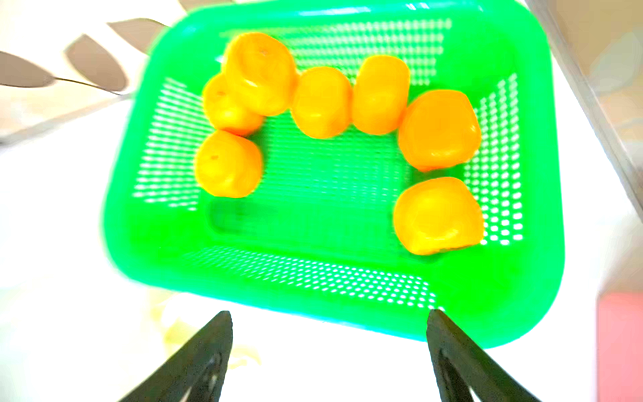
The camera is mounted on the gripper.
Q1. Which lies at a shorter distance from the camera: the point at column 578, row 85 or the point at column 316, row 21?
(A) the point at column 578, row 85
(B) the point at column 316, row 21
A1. B

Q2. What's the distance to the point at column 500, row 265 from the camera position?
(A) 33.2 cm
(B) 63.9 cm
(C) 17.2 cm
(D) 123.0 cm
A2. C

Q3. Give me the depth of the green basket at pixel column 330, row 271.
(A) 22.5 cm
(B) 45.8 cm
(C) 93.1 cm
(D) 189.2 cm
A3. A

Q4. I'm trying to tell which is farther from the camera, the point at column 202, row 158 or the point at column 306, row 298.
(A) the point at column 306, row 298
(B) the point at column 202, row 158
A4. B

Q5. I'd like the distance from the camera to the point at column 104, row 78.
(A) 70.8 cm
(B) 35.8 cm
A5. B

